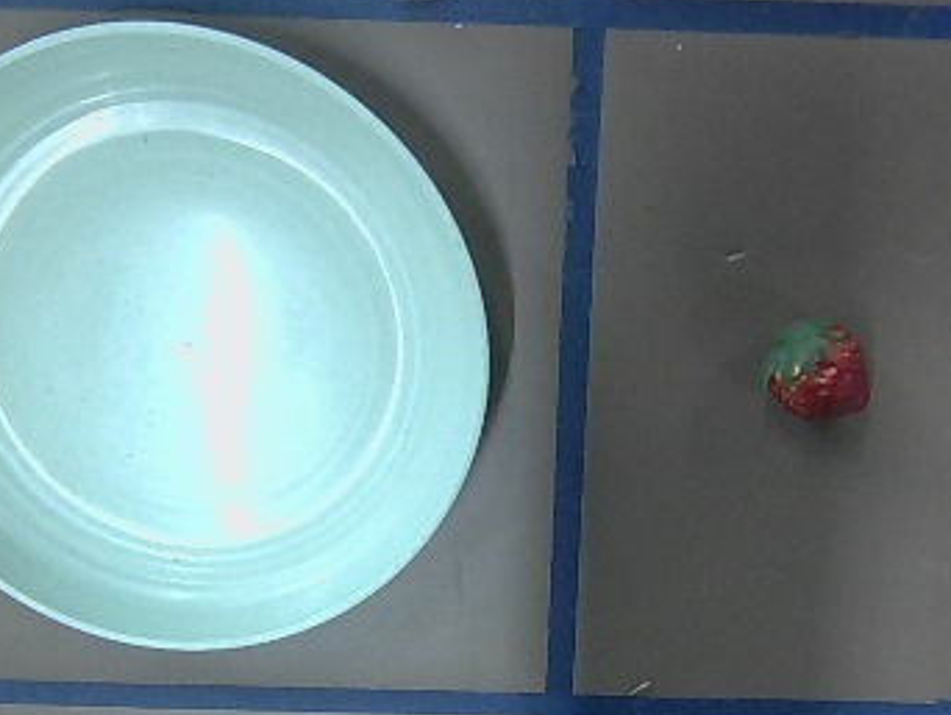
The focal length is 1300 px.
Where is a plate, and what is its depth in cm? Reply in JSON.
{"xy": [171, 329], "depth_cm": 42.4}
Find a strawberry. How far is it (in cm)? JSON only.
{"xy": [818, 376], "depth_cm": 40.9}
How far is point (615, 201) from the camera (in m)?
0.418
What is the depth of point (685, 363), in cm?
43.4
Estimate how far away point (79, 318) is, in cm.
42.2
